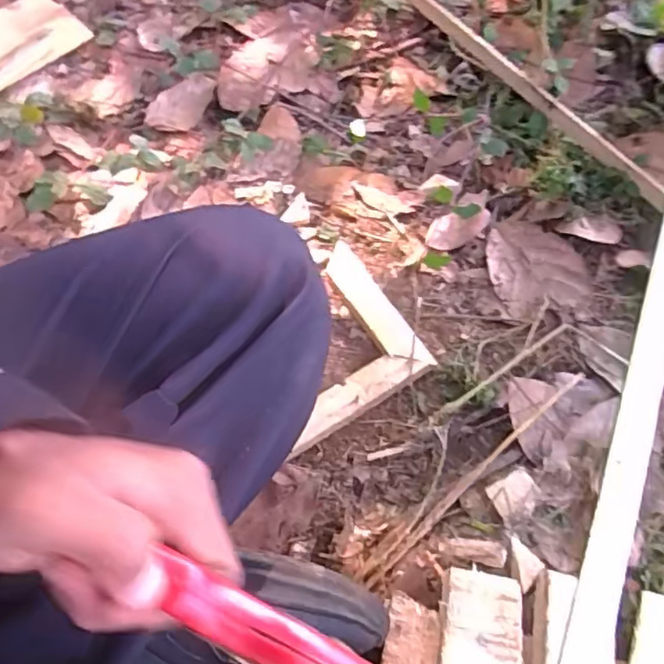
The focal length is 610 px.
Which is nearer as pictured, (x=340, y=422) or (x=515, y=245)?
(x=340, y=422)

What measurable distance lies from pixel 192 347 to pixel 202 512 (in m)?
0.104

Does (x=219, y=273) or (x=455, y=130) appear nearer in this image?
(x=219, y=273)

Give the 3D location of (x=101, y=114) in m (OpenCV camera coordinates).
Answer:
(-0.264, -0.249, 0.699)

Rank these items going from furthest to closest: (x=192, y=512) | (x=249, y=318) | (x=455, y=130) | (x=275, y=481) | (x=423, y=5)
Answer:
(x=423, y=5) > (x=455, y=130) > (x=275, y=481) > (x=249, y=318) > (x=192, y=512)

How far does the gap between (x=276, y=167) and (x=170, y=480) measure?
491mm

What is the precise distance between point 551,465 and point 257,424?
0.272 metres

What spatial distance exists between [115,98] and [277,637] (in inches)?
25.83

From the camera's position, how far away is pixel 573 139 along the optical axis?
649mm

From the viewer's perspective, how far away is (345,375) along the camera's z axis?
0.555 m

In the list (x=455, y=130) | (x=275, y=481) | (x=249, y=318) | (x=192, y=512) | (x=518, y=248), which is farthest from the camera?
(x=455, y=130)

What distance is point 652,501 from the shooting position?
1.522 feet

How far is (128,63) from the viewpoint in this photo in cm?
75.1

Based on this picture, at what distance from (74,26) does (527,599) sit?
0.797 meters

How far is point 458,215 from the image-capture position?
2.060 ft

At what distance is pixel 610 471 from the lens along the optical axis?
396 mm

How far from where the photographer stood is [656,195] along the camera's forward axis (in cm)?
59.6

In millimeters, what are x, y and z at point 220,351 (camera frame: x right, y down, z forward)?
(-57, 10, 312)

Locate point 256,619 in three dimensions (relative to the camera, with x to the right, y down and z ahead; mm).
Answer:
(-28, 105, 222)

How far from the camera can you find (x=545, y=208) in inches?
24.88

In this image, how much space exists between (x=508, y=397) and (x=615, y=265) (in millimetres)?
192

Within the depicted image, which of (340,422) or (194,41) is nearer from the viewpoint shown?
(340,422)

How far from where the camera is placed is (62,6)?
2.543 feet
